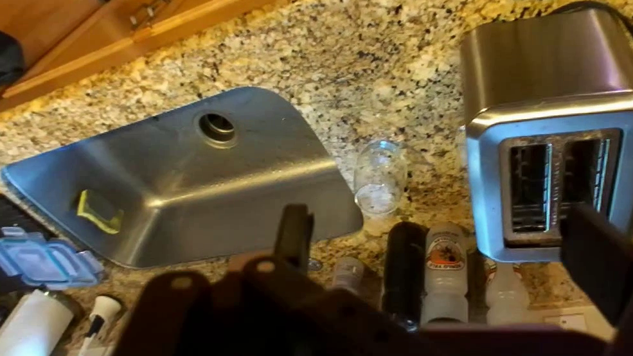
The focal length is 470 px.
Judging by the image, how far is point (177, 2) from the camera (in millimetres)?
1106

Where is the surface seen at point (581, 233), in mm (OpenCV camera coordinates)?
(83, 17, 141)

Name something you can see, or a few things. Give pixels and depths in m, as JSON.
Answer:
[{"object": "granite counter", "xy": [411, 49], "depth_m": 0.655}]

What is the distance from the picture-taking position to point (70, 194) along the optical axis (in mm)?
1205

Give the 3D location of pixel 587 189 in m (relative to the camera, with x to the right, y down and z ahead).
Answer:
(0.317, 0.014, 0.531)

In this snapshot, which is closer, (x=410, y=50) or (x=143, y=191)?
(x=410, y=50)

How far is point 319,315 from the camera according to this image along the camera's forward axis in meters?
0.090

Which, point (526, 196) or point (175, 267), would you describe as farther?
point (175, 267)

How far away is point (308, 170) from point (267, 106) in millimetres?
195

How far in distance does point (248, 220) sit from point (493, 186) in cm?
77.7

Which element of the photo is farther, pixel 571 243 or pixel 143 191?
pixel 143 191

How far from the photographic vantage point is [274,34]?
68.8 cm

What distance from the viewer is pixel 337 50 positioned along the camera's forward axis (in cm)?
68.3

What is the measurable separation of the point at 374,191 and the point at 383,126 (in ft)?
0.448

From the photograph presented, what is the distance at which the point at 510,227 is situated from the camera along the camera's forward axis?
589mm

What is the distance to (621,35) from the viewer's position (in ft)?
1.725

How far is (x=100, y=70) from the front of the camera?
2.749 ft
